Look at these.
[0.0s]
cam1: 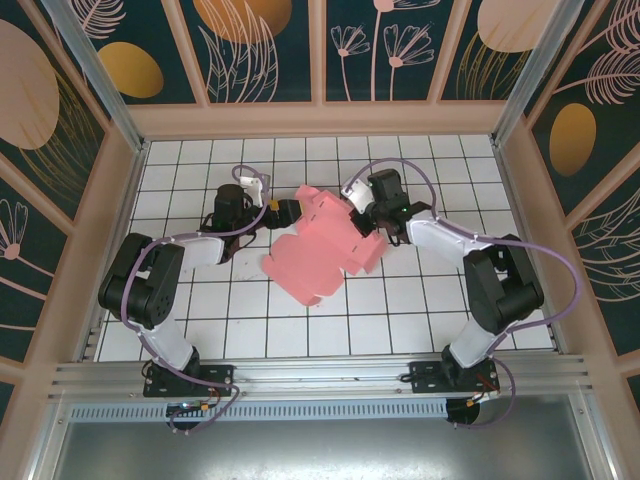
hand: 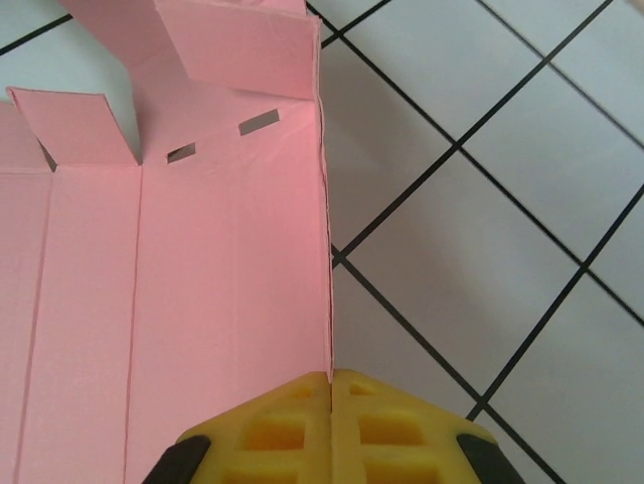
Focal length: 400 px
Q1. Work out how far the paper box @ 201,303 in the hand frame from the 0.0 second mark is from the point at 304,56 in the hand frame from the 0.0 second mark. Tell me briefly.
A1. Just about 0.10m.

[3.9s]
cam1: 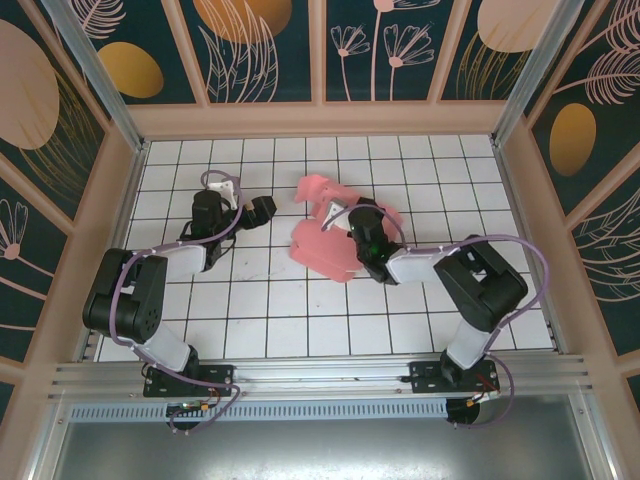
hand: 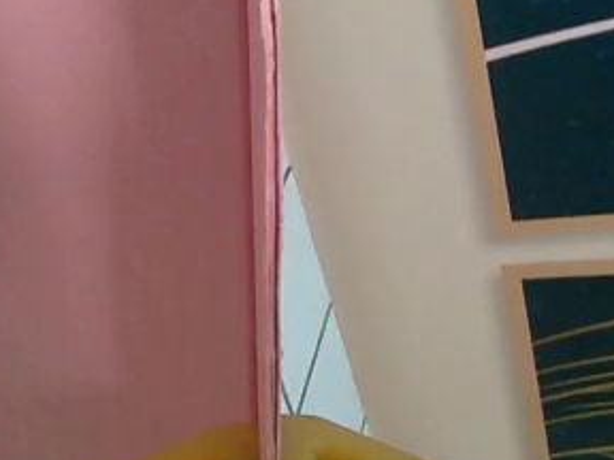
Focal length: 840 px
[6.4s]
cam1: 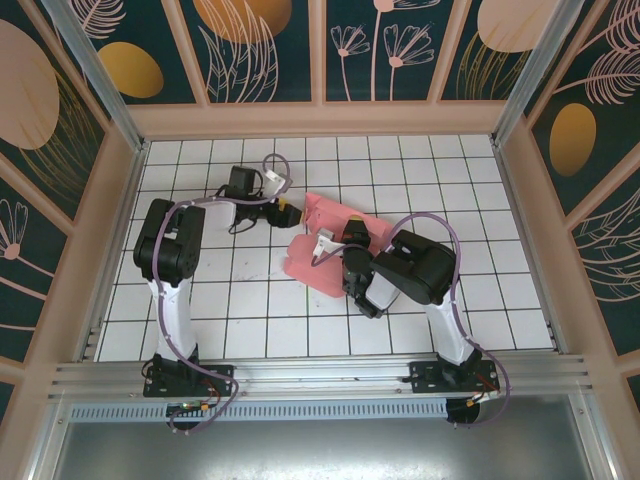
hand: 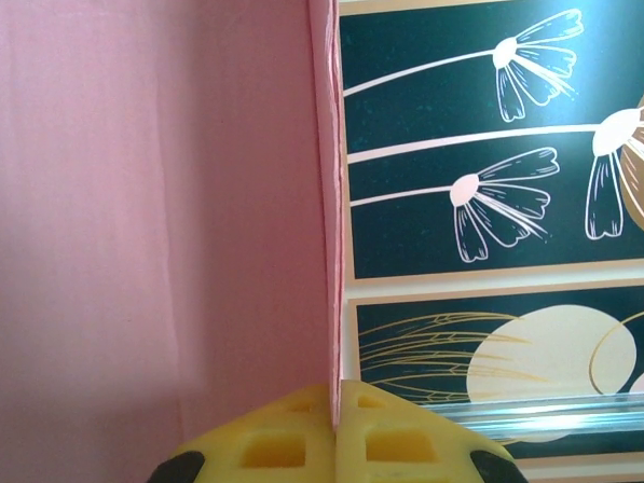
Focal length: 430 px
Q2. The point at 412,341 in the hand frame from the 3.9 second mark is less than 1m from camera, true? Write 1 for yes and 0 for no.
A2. 1

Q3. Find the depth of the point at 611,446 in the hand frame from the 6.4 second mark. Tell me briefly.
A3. 0.64m or so.

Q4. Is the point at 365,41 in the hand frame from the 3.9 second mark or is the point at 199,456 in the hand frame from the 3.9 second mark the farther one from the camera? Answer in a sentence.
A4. The more distant is the point at 365,41 in the hand frame from the 3.9 second mark.

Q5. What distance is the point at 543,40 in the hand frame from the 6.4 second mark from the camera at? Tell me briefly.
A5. The depth is 0.42m.

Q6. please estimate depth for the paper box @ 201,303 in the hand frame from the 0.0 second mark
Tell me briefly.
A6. The depth is 0.15m.

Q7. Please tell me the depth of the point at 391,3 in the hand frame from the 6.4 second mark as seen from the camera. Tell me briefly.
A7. Around 0.41m.

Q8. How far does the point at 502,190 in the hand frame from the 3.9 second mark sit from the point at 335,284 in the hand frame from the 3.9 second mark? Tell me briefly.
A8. roughly 0.12m

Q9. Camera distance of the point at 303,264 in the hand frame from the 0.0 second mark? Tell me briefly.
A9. 0.14m, roughly.

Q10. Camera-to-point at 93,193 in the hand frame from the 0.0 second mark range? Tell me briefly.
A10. That's 0.18m.

